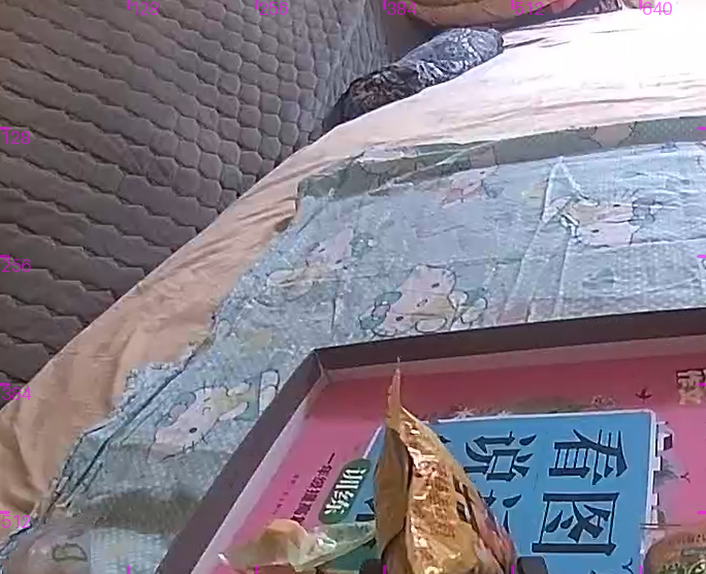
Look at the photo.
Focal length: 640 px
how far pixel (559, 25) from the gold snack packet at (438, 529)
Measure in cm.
Looks like 174.0 centimetres.
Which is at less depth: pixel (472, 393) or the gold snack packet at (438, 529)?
The gold snack packet at (438, 529) is nearer the lens.
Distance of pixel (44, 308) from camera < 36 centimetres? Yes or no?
No
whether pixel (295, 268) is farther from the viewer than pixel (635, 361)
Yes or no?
Yes
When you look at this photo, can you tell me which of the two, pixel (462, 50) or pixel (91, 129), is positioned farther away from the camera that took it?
I think pixel (462, 50).
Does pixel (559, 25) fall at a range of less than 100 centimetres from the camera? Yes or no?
No
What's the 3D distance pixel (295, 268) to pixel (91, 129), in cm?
Somewhere around 44.1 centimetres.
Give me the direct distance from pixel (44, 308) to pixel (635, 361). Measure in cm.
I'd say 68.8 centimetres.
